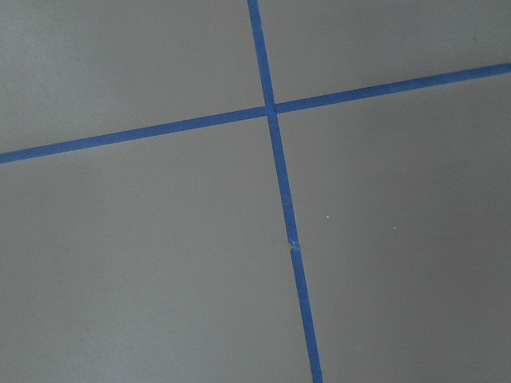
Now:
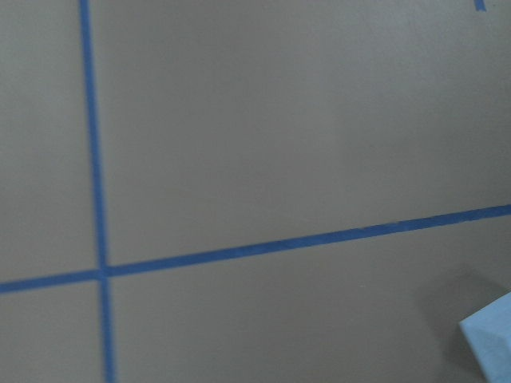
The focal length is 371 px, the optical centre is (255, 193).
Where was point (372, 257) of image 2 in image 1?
out of view
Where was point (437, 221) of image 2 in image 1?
out of view
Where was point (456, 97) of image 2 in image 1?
out of view
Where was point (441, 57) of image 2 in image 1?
out of view
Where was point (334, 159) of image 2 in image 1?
out of view
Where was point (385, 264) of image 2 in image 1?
out of view
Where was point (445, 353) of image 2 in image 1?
out of view
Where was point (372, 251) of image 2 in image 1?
out of view
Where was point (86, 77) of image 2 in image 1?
out of view
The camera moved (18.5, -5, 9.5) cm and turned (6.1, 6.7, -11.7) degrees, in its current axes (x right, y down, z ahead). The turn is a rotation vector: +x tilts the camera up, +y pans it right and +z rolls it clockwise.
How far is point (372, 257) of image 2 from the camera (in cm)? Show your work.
Match in image 1: out of view, so can't triangulate
Depth by eye: about 30.1 cm
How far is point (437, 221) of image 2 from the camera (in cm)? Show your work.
Match in image 1: out of view, so can't triangulate
Depth by eye: about 30.8 cm
